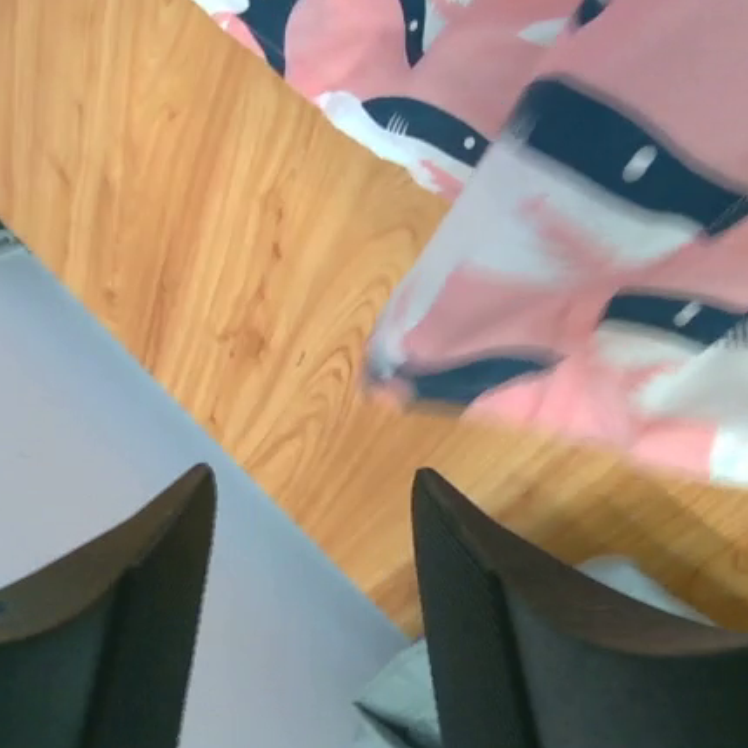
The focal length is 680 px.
Gripper needs to go left or right to reach the grey garment at (400, 734)?
Right.
0.03 m forward along the gripper axis — would that still leave it short of the grey garment at (400, 734)? True or false?
False.
